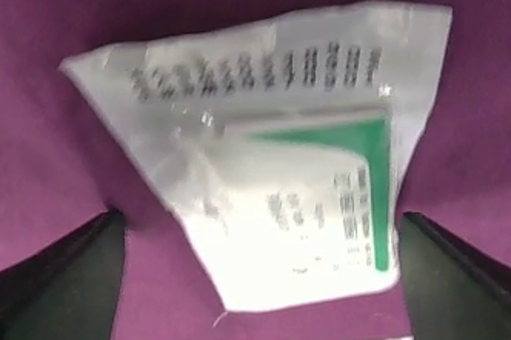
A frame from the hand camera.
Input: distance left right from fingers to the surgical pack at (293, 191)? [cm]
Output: 0.8 centimetres right
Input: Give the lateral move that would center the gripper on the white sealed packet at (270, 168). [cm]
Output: 0.2 centimetres right
